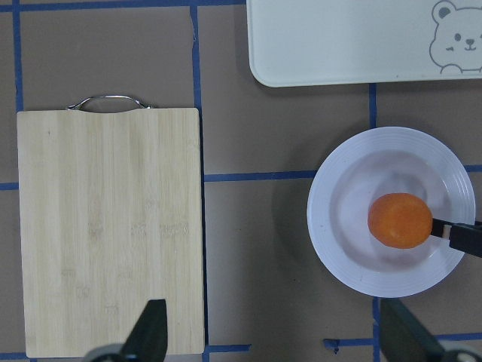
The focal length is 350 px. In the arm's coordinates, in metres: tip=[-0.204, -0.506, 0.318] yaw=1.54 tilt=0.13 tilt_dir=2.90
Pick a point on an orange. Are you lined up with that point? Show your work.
Orange: at (401, 219)
Going straight down, the gripper lands at: (247, 227)
Gap right in the picture: about 0.182 m
Gap up in the picture: about 0.014 m
Picture right, in the arm's axes = (cos(yaw), sin(yaw)) = (cos(1.54), sin(1.54)) = (0.031, 1.000)
Picture up, in the arm's axes = (-sin(yaw), cos(yaw)) = (-1.000, 0.031)
Move = gap right * picture right + gap up * picture up = 0.182 * (0.031, 1.000) + 0.014 * (-1.000, 0.031) = (-0.008, 0.182) m
Goal = tip + move = (-0.204, -0.506) + (-0.008, 0.182) = (-0.212, -0.324) m
Length of the move = sqrt((-0.008)^2 + 0.182^2) = 0.182 m
Lined up (within 0.02 m)? 0.182 >= 0.02, so no
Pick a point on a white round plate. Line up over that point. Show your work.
White round plate: at (385, 160)
Going straight down, the gripper lands at: (247, 227)
Gap right in the picture: about 0.186 m
Gap up in the picture: about 0.088 m
Picture right, in the arm's axes = (cos(yaw), sin(yaw)) = (cos(1.54), sin(1.54)) = (0.031, 1.000)
Picture up, in the arm's axes = (-sin(yaw), cos(yaw)) = (-1.000, 0.031)
Move = gap right * picture right + gap up * picture up = 0.186 * (0.031, 1.000) + 0.088 * (-1.000, 0.031) = (-0.082, 0.189) m
Goal = tip + move = (-0.204, -0.506) + (-0.082, 0.189) = (-0.286, -0.317) m
Length of the move = sqrt((-0.082)^2 + 0.189^2) = 0.206 m
Lined up to begin with (within 0.02 m)? 0.206 >= 0.02, so no
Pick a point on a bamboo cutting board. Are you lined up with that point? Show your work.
Bamboo cutting board: at (109, 181)
Going straight down, the gripper lands at: (247, 227)
Gap right in the picture: about -0.185 m
Gap up in the picture: about 0.067 m
Picture right, in the arm's axes = (cos(yaw), sin(yaw)) = (cos(1.54), sin(1.54)) = (0.031, 1.000)
Picture up, in the arm's axes = (-sin(yaw), cos(yaw)) = (-1.000, 0.031)
Move = gap right * picture right + gap up * picture up = -0.185 * (0.031, 1.000) + 0.067 * (-1.000, 0.031) = (-0.073, -0.183) m
Goal = tip + move = (-0.204, -0.506) + (-0.073, -0.183) = (-0.277, -0.689) m
Length of the move = sqrt((-0.073)^2 + (-0.183)^2) = 0.197 m
Lined up (within 0.02 m)? 0.197 >= 0.02, so no
